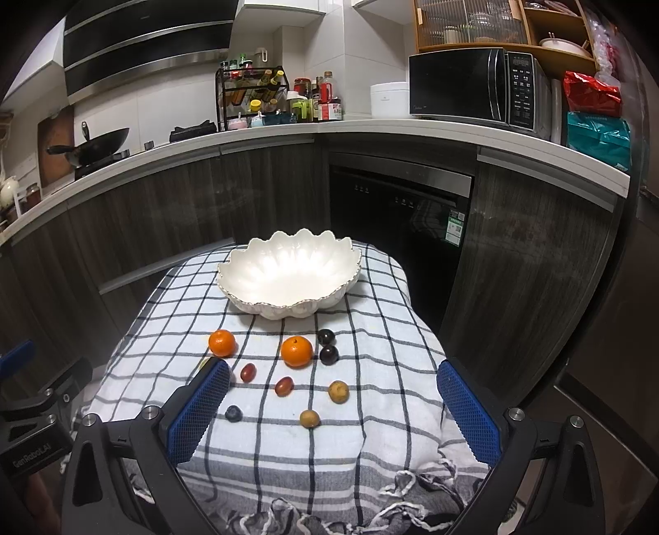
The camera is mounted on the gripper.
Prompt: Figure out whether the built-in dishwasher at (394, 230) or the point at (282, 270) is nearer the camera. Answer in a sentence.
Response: Looking at the point at (282, 270) and the built-in dishwasher at (394, 230), the camera sits closer to the point at (282, 270).

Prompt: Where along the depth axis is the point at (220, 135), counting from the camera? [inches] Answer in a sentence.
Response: Looking through the camera, the point at (220, 135) is about 25.8 in away.

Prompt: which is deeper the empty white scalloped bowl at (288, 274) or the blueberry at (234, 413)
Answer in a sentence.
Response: Between the empty white scalloped bowl at (288, 274) and the blueberry at (234, 413), the object deeper in the scene is the empty white scalloped bowl.

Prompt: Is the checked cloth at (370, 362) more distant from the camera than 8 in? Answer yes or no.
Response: yes

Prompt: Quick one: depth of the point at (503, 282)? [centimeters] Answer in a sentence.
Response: Looking through the camera, the point at (503, 282) is about 47.2 cm away.

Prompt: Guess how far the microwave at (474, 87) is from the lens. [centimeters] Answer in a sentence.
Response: The microwave at (474, 87) appears at a camera distance of 44.3 cm.

